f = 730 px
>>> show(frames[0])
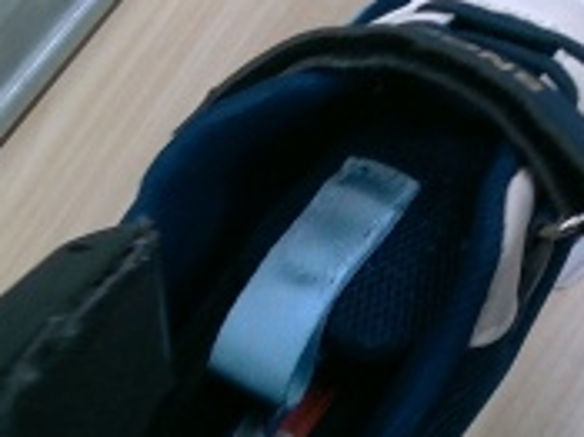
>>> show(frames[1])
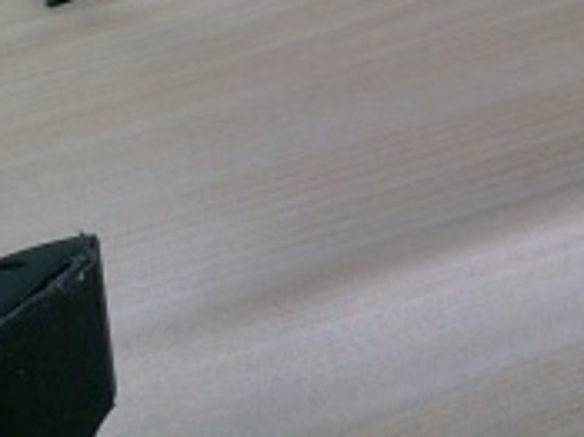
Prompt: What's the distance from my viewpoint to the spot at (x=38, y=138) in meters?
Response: 0.177

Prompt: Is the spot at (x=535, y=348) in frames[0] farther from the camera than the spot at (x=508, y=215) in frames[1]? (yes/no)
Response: Yes.

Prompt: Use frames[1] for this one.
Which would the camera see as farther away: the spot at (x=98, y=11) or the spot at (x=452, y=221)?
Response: spot at (x=98, y=11)

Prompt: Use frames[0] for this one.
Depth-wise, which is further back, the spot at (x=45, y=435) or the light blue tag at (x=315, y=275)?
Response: light blue tag at (x=315, y=275)

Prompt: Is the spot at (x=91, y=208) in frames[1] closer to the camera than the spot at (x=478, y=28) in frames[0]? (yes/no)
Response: No.

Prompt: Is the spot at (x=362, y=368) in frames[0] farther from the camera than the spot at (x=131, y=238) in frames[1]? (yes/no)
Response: No.

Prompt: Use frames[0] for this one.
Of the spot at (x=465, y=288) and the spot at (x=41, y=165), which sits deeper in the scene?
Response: spot at (x=41, y=165)

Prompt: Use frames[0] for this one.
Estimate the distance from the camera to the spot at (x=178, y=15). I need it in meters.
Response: 0.257

